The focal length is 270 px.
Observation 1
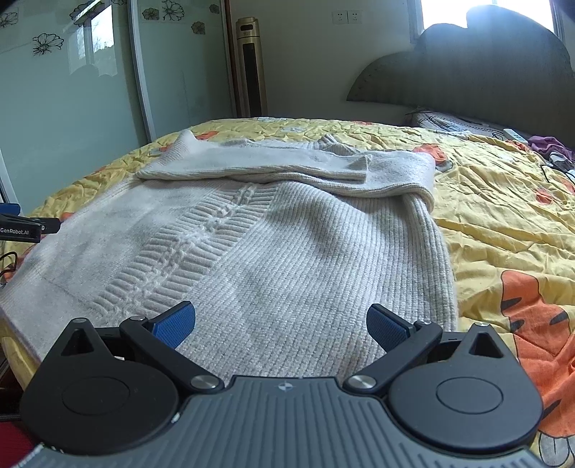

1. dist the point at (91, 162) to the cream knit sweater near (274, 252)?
Roughly 101.9cm in a straight line.
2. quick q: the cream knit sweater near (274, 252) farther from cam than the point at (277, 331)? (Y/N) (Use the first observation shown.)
Y.
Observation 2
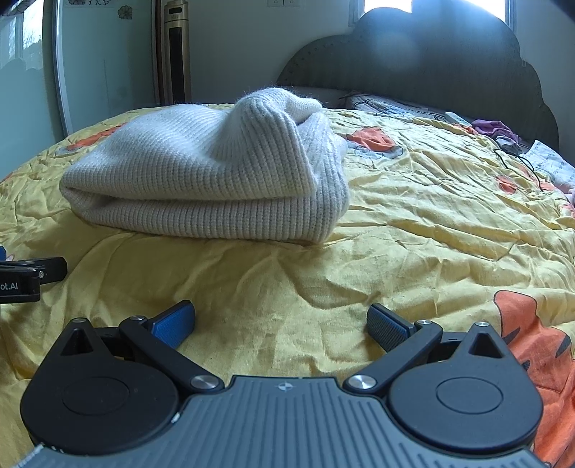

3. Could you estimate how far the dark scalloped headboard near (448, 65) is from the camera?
It's 107.9cm away.
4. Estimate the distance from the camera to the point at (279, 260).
Estimated at 18.5cm.
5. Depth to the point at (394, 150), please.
It's 37.1cm away.
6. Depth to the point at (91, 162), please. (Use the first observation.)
I'd say 83.4cm.
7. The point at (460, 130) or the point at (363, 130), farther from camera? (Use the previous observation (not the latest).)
The more distant is the point at (460, 130).
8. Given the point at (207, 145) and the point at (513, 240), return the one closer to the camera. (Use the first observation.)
The point at (513, 240) is nearer the lens.
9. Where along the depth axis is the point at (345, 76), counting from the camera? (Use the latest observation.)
126.0cm or so.
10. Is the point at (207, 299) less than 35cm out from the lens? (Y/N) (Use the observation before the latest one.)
Y.
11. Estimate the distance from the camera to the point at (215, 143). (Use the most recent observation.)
Approximately 20.5cm.
